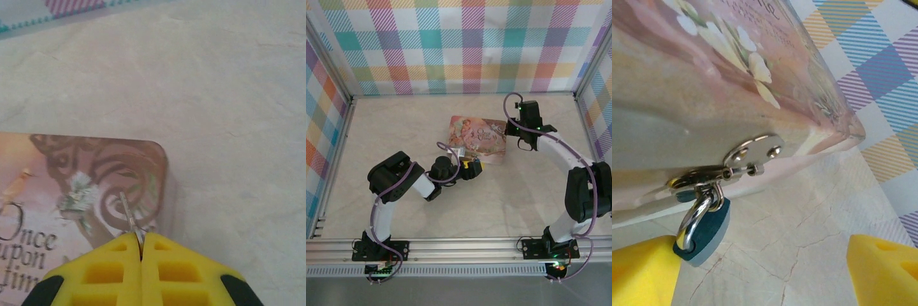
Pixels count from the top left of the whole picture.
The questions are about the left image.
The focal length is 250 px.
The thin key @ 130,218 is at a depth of 0.159 metres.
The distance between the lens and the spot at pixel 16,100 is 0.326 metres.
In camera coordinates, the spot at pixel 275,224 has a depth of 0.218 metres.
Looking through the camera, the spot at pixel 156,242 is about 0.083 metres away.
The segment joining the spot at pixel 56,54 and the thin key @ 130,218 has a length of 0.280 metres.
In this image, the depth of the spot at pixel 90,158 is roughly 0.177 metres.
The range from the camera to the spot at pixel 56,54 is 0.339 metres.
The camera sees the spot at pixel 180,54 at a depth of 0.295 metres.
